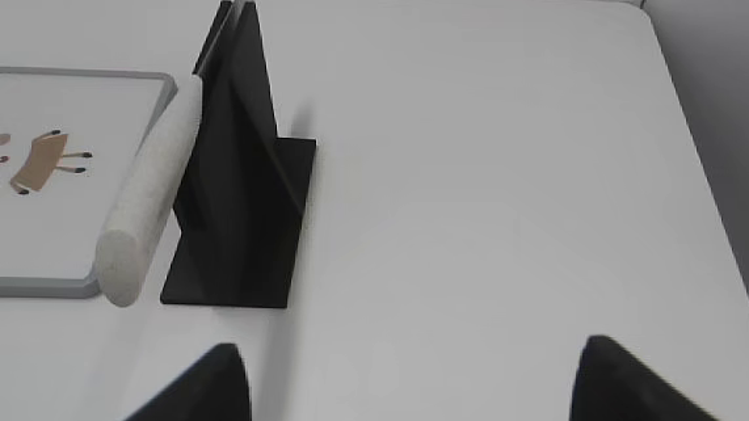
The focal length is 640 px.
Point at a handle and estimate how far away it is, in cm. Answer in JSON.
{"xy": [147, 196], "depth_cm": 26.3}
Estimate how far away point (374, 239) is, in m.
0.440
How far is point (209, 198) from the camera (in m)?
0.335
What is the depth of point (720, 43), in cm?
62.2
